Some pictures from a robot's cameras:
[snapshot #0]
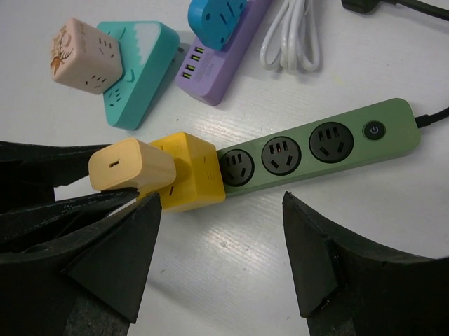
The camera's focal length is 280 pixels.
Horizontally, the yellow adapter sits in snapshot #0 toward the left.
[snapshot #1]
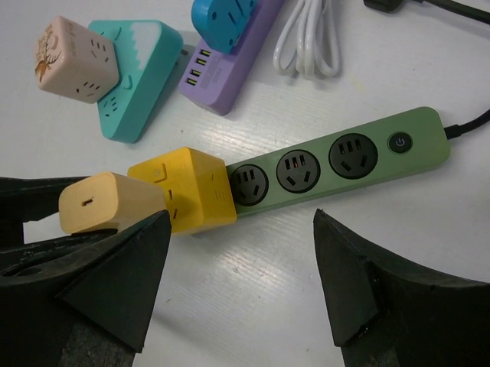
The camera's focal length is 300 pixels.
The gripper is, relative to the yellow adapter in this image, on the right.
